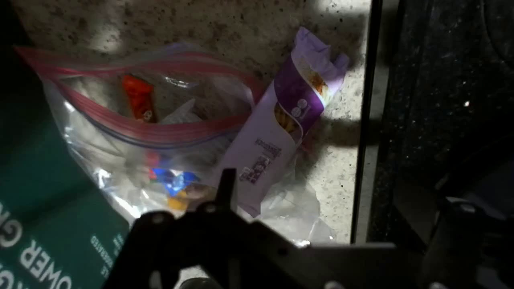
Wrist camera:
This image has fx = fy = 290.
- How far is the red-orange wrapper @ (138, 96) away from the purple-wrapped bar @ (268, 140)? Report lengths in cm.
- around 12.9 cm
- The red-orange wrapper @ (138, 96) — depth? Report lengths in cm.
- around 27.0 cm
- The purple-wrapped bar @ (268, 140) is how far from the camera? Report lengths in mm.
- around 238 mm
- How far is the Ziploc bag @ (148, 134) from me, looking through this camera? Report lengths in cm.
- around 28.7 cm
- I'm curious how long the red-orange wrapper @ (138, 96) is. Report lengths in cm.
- around 4.0 cm
